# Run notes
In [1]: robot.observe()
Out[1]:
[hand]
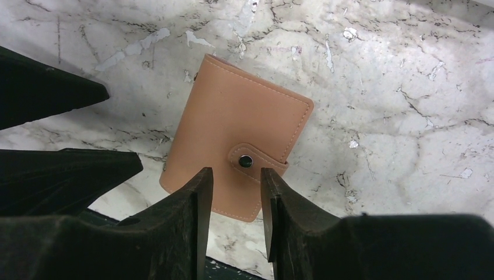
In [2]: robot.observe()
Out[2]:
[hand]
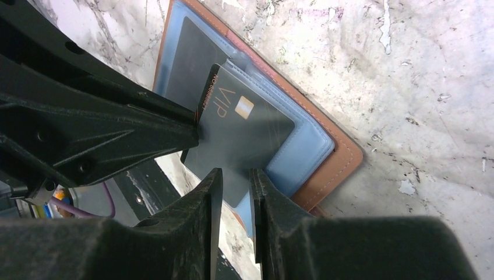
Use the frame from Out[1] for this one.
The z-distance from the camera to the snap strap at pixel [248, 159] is 0.18m.
